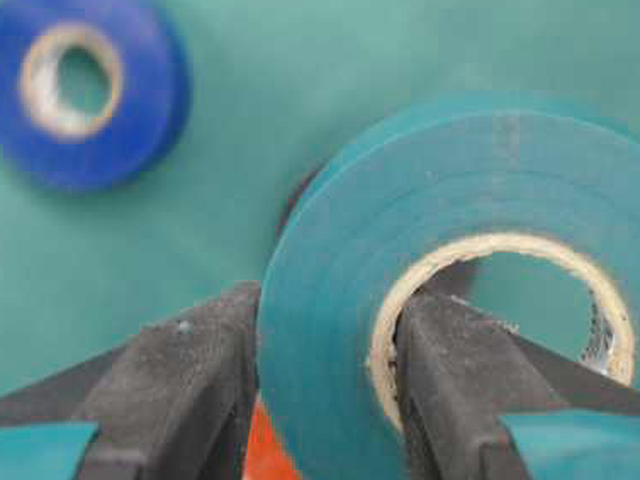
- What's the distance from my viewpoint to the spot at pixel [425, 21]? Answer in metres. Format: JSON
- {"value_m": 0.359}
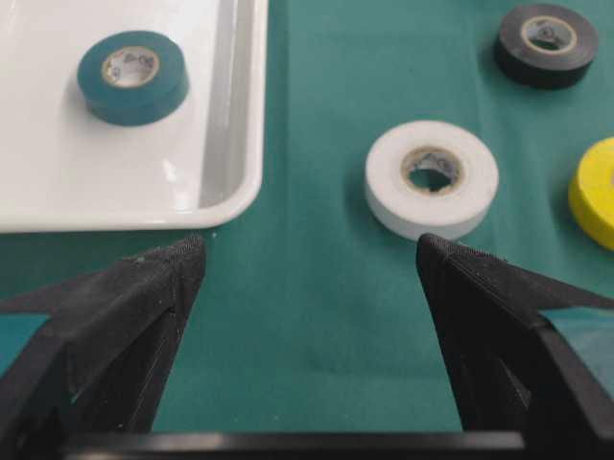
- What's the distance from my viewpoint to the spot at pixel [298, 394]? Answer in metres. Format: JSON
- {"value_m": 0.308}
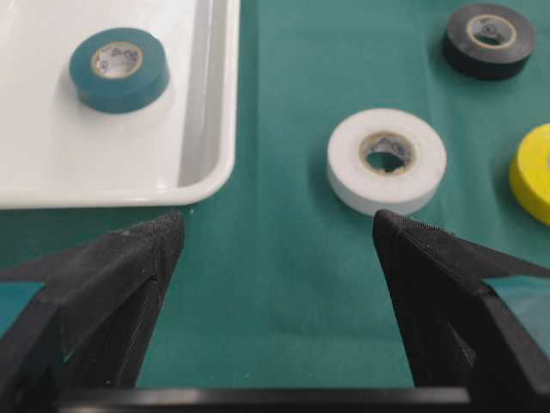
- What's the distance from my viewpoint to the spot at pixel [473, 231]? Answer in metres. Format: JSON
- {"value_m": 0.345}
